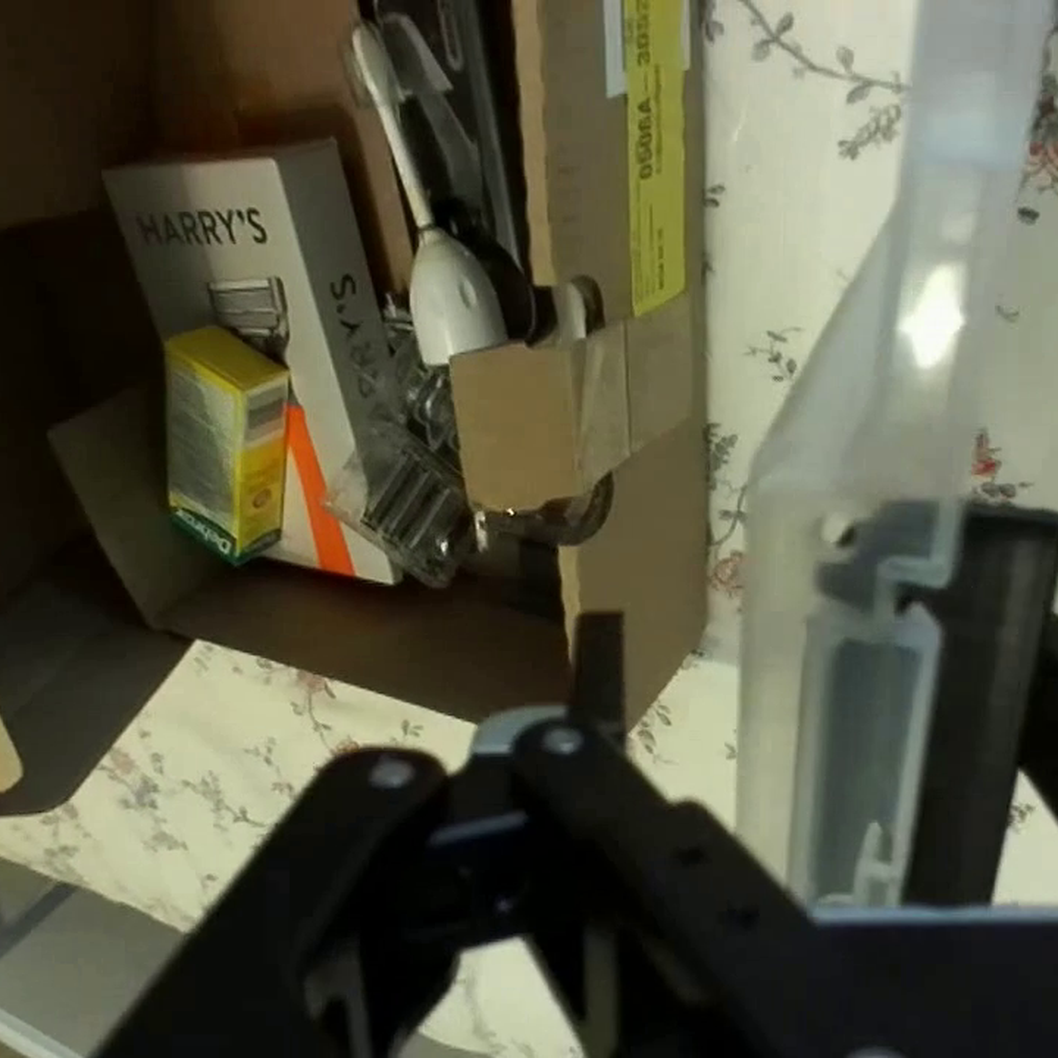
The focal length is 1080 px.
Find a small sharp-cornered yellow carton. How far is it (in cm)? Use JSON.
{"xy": [229, 384], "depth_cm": 45.1}
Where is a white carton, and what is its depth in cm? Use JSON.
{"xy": [237, 222], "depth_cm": 44.0}
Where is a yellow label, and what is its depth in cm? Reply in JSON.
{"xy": [654, 188], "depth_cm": 36.0}
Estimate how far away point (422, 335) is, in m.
0.435
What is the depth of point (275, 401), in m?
0.469
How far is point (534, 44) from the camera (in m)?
0.294
